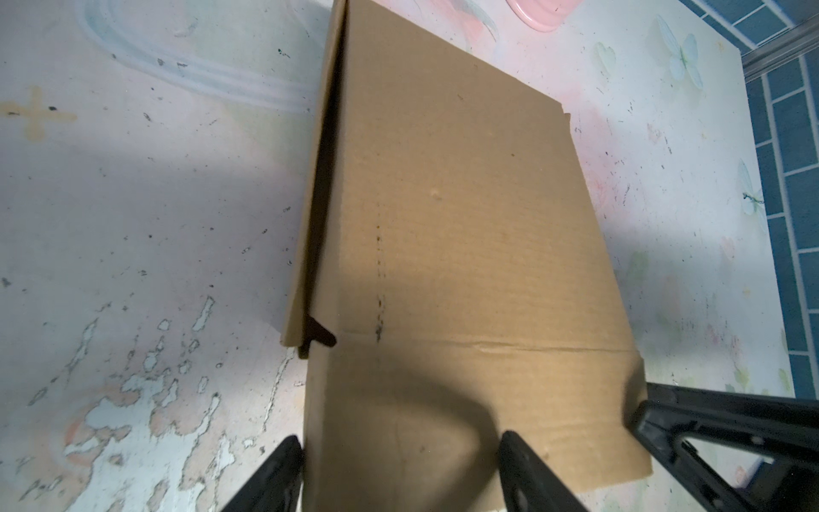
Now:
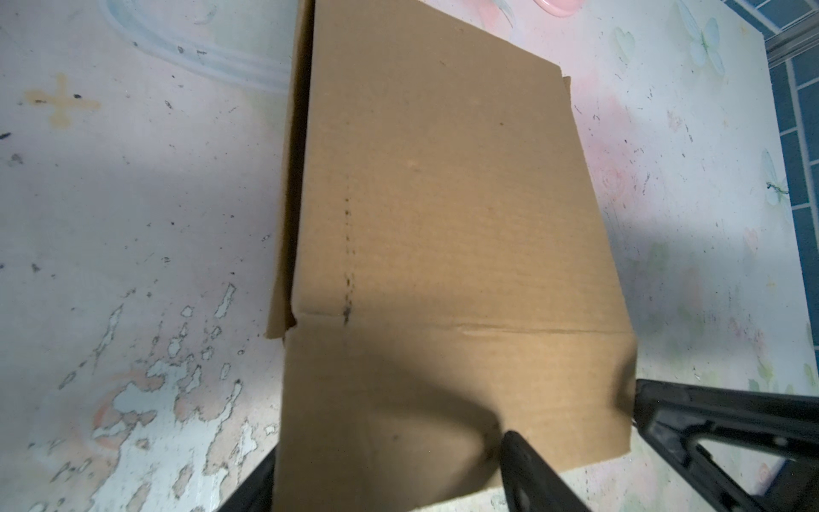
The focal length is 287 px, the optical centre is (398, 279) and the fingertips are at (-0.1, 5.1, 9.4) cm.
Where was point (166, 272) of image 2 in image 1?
[143, 285]
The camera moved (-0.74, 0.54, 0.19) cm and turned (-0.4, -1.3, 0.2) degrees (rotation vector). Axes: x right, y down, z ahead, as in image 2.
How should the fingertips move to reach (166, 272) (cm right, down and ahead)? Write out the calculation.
Match in image 1: (143, 285)
Lens distortion: small
Corrected for the turn = (143, 285) rotated by (0.4, 1.3, -0.2) degrees = (154, 284)
Shift in x = 154 − 166 = -12 px
Pixels from centre = 154 − 398 = -244 px
Depth = (focal length × move right − pixels from centre × move ahead) ÷ shift = (287 × (-0.74) − (-244) × 0.19) ÷ (-12) = (-212.38 − (-46.36)) ÷ (-12) = -166.02 ÷ (-12) = 13.8 cm
Right of the camera = (x − centre x) × depth ÷ focal length = (166 − 398) × 13.8 ÷ 287 = -11.2 cm
Down from the camera = (y − centre y) × depth ÷ focal length = (272 − 279) × 13.8 ÷ 287 = -0.3 cm
Offset = (right, down, depth) − fingertips = (-11.2, -0.3, 13.8) − (-0.1, 5.1, 9.4) = (-11.1, -5.4, 4.4) cm
Between the fingers? no
